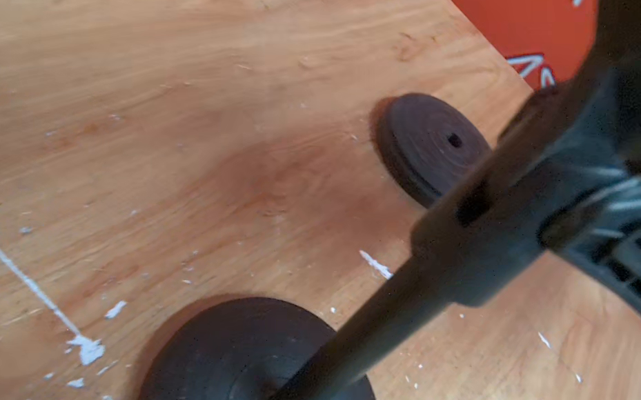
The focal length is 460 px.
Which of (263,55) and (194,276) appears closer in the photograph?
(194,276)

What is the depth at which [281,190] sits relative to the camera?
29.2 centimetres

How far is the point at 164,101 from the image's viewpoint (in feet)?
0.944

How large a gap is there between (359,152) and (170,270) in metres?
0.175

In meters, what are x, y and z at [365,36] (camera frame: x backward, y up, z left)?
(-0.452, 0.136, -0.039)

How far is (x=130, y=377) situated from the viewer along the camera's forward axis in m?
0.187

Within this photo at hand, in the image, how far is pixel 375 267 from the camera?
29.4cm

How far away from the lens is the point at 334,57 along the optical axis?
1.339 feet

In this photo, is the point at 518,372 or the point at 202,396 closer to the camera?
the point at 202,396

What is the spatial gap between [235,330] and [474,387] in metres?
0.158

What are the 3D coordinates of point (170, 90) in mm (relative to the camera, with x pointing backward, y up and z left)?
(-296, 62, 94)

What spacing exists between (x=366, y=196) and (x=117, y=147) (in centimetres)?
16.2

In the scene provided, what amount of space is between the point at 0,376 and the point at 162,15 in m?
0.245

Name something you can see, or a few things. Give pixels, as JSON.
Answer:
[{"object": "thin black pole", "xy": [370, 326]}]

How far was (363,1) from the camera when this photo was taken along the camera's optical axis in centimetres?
49.0

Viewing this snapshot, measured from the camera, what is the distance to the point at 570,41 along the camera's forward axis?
61.6 centimetres

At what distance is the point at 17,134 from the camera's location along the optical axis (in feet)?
0.748

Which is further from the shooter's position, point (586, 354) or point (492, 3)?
point (492, 3)
